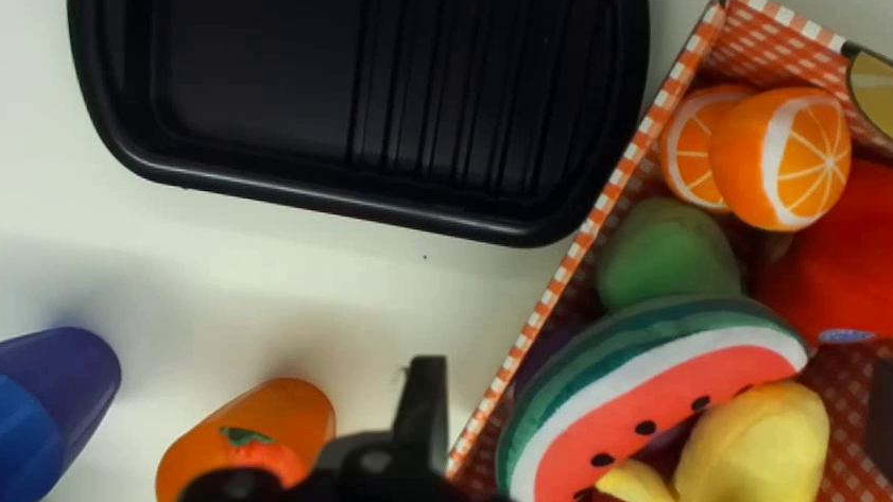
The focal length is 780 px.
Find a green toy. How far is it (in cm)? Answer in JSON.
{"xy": [670, 255], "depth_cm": 32.8}
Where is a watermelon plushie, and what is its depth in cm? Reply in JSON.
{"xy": [644, 402], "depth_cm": 29.6}
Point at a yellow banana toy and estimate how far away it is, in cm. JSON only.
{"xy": [760, 452], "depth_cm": 31.1}
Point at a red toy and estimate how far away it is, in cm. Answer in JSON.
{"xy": [877, 255], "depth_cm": 30.4}
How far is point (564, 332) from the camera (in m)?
0.372
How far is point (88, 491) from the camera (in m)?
0.462
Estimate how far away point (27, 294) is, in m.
0.425
